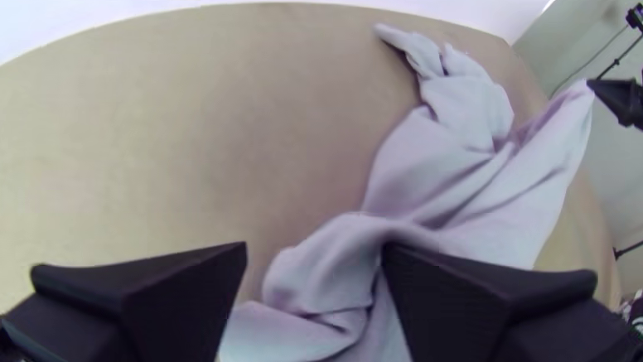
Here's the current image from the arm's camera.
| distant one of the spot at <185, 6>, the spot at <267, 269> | spot at <185, 6> |
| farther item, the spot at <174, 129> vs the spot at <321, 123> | spot at <321, 123> |
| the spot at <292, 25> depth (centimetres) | 28 |
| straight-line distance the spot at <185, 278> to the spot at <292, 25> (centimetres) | 29 |
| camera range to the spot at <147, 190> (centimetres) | 16 |
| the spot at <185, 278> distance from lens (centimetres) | 6 |
